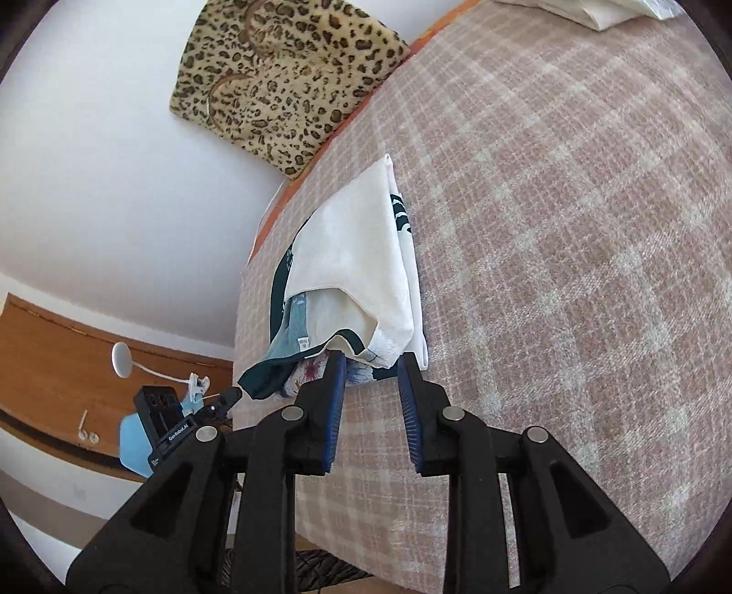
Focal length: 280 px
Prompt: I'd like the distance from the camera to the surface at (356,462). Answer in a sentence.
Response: From where the picture was taken, the surface at (356,462) is about 19.6 centimetres away.

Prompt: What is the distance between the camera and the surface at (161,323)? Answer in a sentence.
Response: Relative to the camera, the surface at (161,323) sits at a depth of 135.6 centimetres.

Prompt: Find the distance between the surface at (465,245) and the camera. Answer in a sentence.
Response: Looking through the camera, the surface at (465,245) is about 17.2 centimetres away.

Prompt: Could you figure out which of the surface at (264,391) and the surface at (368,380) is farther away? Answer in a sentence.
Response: Between the surface at (264,391) and the surface at (368,380), the greater distance from the camera belongs to the surface at (264,391).

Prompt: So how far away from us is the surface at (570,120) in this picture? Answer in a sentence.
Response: The z-distance from the camera to the surface at (570,120) is 11.9 centimetres.

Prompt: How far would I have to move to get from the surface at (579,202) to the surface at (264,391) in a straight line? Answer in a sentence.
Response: The distance separating the surface at (579,202) and the surface at (264,391) is roughly 34.8 centimetres.

